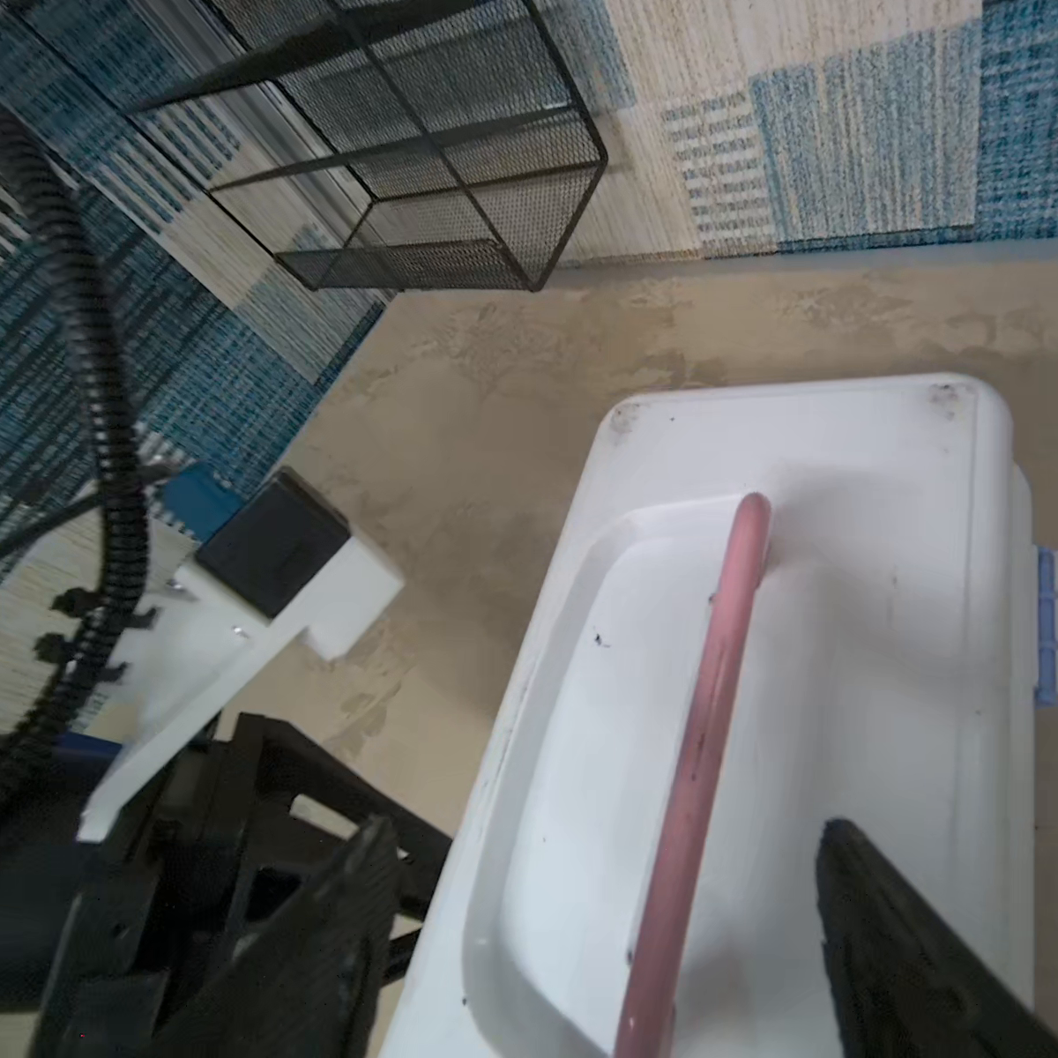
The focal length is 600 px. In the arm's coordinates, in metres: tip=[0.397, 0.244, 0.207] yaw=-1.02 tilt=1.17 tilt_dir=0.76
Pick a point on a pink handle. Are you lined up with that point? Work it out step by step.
Pink handle: pixel (647, 1008)
Going straight down, the gripper lands at: (678, 893)
Gap right in the image ≈ -0.008 m
Gap up in the image ≈ -0.016 m
Image right, in the arm's axes = (cos(yaw), sin(yaw)) = (cos(-1.02), sin(-1.02)) = (0.523, -0.852)
Image up, in the arm's axes = (-sin(yaw), cos(yaw)) = (0.852, 0.523)
Move = gap right × image right + gap up × image up = -0.008 × (0.523, -0.852) + (-0.016) × (0.852, 0.523) = (-0.018, -0.002) m
Target = tip + move = (0.397, 0.244) + (-0.018, -0.002) = (0.379, 0.242) m
Length of the move = √((-0.018)² + (-0.002)²) = 0.018 m
Lined up (within 0.02 m)? 0.018 < 0.02, so yes
